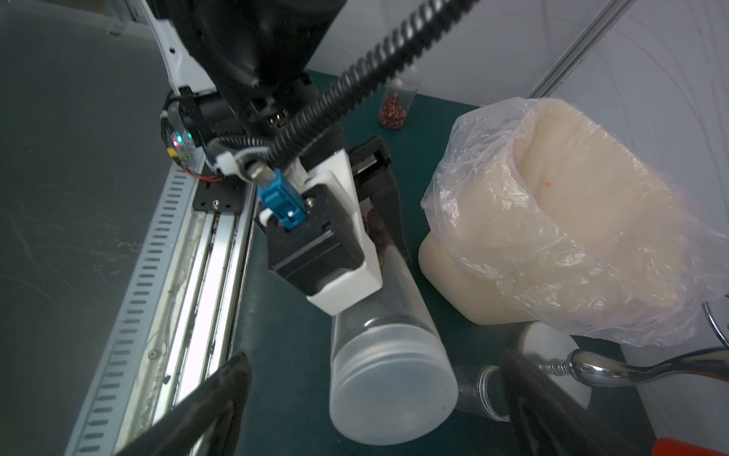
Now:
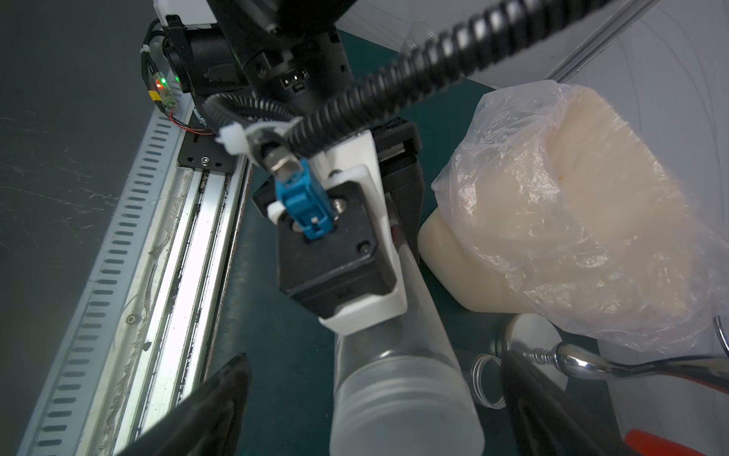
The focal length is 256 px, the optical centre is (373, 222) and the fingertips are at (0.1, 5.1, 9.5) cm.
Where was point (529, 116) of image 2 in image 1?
[497, 132]
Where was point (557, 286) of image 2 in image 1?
[544, 288]
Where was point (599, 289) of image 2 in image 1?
[583, 286]
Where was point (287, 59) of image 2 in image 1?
[270, 103]
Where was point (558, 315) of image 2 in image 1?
[552, 317]
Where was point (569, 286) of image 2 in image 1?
[555, 286]
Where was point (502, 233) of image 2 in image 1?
[484, 241]
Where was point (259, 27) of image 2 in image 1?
[244, 84]
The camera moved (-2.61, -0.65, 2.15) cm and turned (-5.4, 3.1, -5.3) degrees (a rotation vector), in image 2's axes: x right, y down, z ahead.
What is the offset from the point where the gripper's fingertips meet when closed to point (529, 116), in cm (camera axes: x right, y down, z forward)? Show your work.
Same point in image 1: (497, 132)
Lens distortion: small
Without the rotation = (497, 132) rotated by (5.4, -3.1, 5.3) degrees = (493, 118)
Parallax in x = 493 - 529 = -36 px
Pixels from centre = 493 - 373 = 120 px
Depth = (focal length × move right - pixels from centre × move ahead) / parallax = (256 × (-2.61) - 120 × 2.15) / (-36) = (-668.16 - 258) / (-36) = -926.16 / (-36) = 25.7 cm
Right of the camera ≈ 15.6 cm
Down from the camera ≈ -9.8 cm
From the fingertips = (right, down, depth) - fingertips = (15.6, -9.8, 25.7) - (0.1, 5.1, 9.5) = (15.5, -14.9, 16.2) cm
Between the fingers? no
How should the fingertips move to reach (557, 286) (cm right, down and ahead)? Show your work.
Same point in image 1: (544, 288)
Lens distortion: small
Without the rotation = (544, 288) rotated by (5.4, -3.1, 5.3) degrees = (516, 275)
Parallax in x = 516 - 557 = -41 px
Pixels from centre = 516 - 373 = 143 px
Depth = (focal length × move right - pixels from centre × move ahead) / parallax = (256 × (-2.61) - 143 × 2.15) / (-41) = (-668.16 - 307.45) / (-41) = -975.61 / (-41) = 23.8 cm
Right of the camera ≈ 17.1 cm
Down from the camera ≈ 5.6 cm
From the fingertips = (right, down, depth) - fingertips = (17.1, 5.6, 23.8) - (0.1, 5.1, 9.5) = (17.0, 0.5, 14.3) cm
Between the fingers? no
